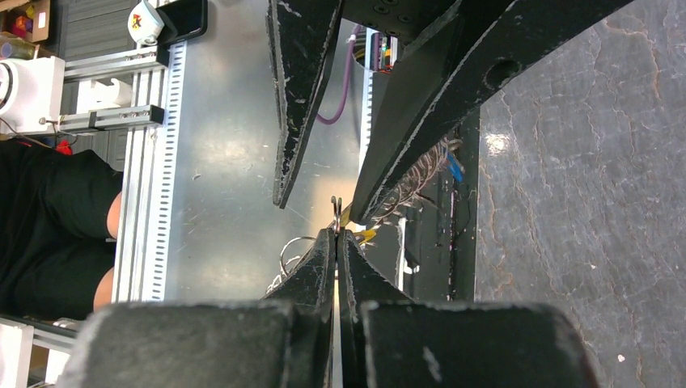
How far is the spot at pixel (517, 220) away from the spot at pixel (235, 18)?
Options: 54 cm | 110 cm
54 cm
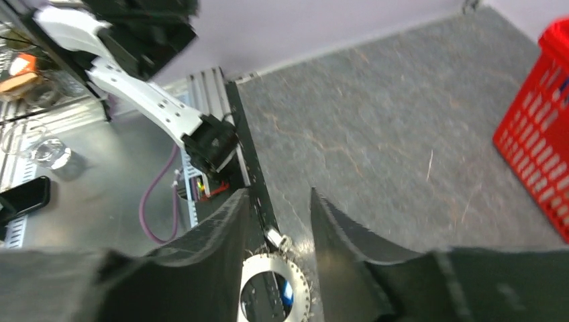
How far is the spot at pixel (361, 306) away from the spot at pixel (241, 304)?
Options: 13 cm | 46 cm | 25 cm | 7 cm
46 cm
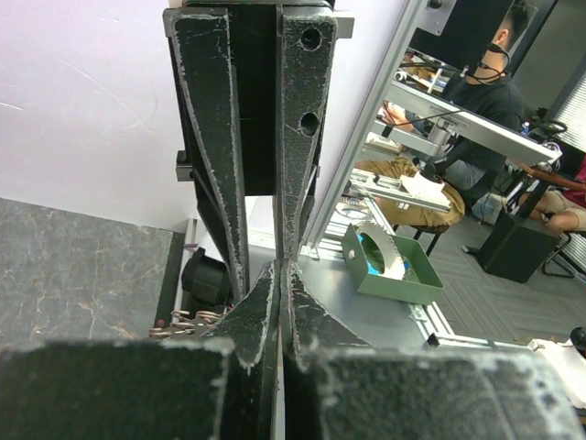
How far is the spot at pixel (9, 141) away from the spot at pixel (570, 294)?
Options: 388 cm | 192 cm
388 cm
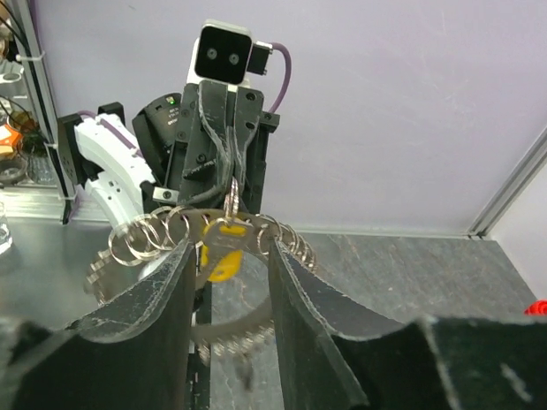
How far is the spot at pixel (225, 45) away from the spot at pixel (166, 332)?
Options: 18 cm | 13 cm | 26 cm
26 cm
